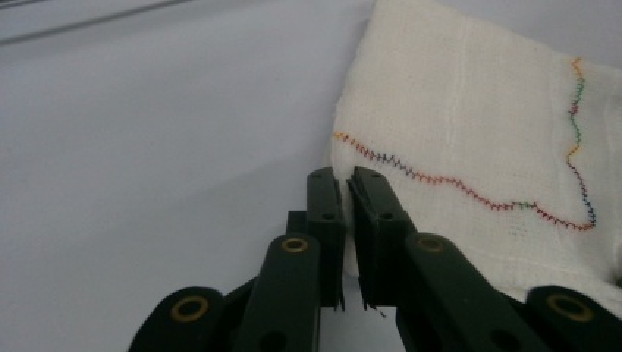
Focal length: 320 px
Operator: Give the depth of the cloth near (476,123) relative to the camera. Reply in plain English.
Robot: Somewhere near 5.5 inches.
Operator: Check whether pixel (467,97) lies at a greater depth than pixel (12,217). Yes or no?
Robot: yes
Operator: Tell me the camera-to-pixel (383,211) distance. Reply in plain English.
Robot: The camera is 3.0 inches from pixel (383,211).
